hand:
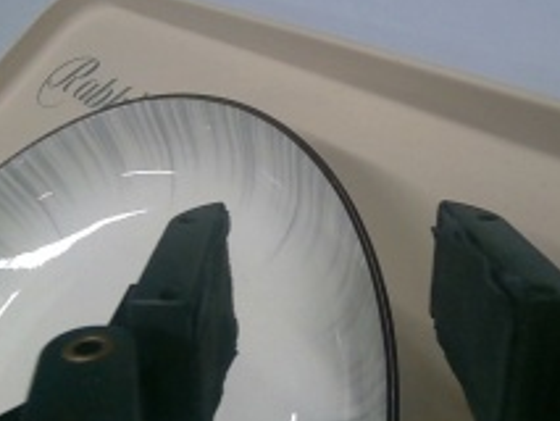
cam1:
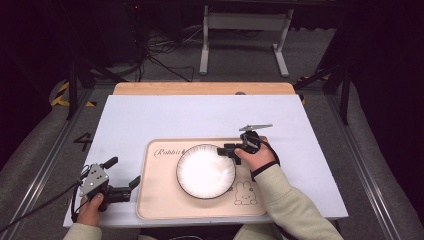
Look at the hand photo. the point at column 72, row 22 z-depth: 0.291 m
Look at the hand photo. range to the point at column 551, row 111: 0.133 m
